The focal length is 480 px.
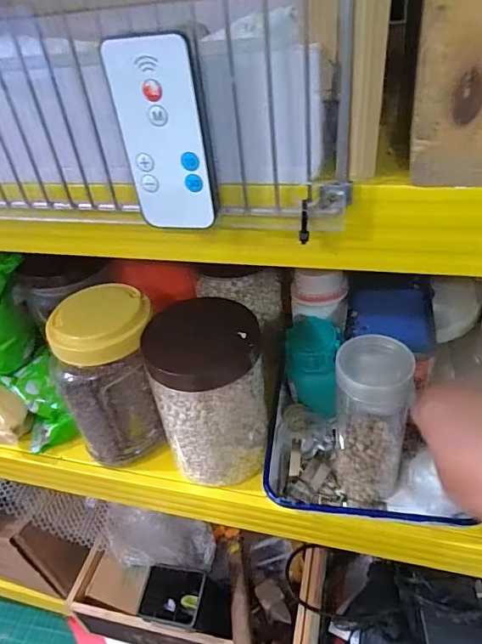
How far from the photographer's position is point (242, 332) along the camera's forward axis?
38.0 centimetres

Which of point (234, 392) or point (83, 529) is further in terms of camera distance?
point (83, 529)

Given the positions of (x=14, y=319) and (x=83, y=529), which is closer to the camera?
(x=14, y=319)

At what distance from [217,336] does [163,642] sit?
0.549 meters

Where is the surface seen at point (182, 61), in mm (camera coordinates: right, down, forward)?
(-23, -103, 188)

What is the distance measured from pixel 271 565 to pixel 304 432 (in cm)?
36.5

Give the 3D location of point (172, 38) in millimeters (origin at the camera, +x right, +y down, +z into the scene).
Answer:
(-26, -109, 184)

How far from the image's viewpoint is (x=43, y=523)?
668 millimetres

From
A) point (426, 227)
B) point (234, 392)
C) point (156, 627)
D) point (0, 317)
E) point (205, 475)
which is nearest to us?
point (426, 227)

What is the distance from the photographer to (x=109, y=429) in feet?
1.461

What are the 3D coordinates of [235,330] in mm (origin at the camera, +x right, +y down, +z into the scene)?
(-4, 6, 380)

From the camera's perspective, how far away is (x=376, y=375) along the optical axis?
1.128 feet

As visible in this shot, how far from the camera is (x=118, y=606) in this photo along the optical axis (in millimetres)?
690

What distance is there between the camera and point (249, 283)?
519 millimetres

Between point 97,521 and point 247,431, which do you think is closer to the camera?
point 247,431

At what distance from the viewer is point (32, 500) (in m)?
0.659

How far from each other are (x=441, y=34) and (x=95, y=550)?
2.615 ft

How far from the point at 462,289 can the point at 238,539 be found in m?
0.497

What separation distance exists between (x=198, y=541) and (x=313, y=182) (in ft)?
2.069

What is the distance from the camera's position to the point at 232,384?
376 millimetres

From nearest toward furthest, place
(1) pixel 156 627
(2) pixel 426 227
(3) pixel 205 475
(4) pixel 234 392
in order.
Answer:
1. (2) pixel 426 227
2. (4) pixel 234 392
3. (3) pixel 205 475
4. (1) pixel 156 627

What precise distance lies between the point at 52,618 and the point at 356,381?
34.38 inches

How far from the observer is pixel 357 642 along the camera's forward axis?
610mm
